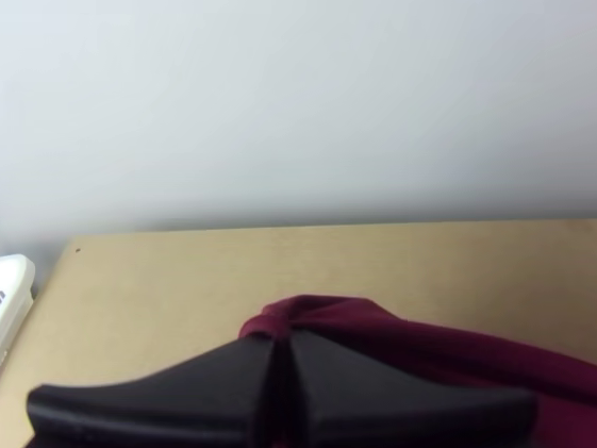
The estimated depth of point column 154, row 254 from the camera is 14 in.
Measured in 3D, the distance from point column 194, row 216 to point column 16, row 137 is 13 in.
The distance from the camera to point column 194, row 216 is 20 in.
The camera is separated from point column 92, row 249 by 15 in.
Checking point column 561, row 336 against point column 112, row 418, the one with less depth is point column 112, row 418.
The camera is separated from point column 16, row 137 by 18 in.
The range from the camera to point column 488, row 9 is 12 in.
The real-world distance between point column 112, row 418 and point column 92, row 249 is approximately 16 in.
